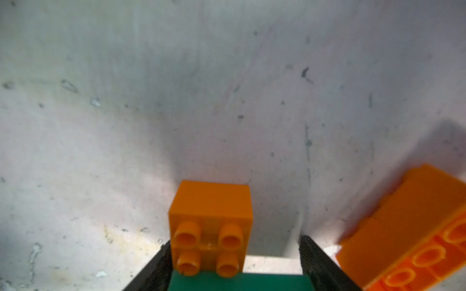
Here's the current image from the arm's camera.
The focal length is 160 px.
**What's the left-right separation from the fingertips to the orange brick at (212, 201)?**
left 10 mm

